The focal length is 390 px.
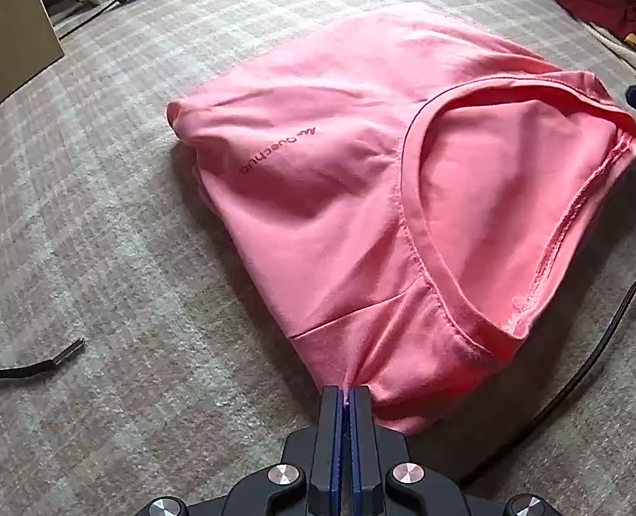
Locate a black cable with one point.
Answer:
(612, 328)

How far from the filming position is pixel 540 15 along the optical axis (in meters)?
0.274

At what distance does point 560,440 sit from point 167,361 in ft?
0.517

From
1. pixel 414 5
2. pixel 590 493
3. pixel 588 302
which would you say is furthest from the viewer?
pixel 414 5

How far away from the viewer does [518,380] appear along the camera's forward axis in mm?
129

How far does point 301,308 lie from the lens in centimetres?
12.9

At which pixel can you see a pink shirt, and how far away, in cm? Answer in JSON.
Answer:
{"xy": [353, 185], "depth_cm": 14.7}

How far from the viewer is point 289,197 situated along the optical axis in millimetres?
150

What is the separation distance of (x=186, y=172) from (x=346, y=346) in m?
0.119

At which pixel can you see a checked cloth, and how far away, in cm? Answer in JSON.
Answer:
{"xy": [40, 278], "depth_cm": 15.6}

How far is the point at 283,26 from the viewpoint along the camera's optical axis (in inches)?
9.46

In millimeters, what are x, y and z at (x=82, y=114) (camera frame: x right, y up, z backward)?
(-158, 99, -211)

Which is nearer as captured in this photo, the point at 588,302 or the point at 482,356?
the point at 482,356

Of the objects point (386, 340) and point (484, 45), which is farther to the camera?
point (484, 45)

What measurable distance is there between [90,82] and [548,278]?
12.21 inches

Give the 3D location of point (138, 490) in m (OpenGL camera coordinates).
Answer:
(-0.071, -0.085, -0.115)

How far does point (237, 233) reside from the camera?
0.150 m

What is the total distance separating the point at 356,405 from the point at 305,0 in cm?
29.7

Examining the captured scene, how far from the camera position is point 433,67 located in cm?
19.0

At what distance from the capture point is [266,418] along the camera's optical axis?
12.9 cm
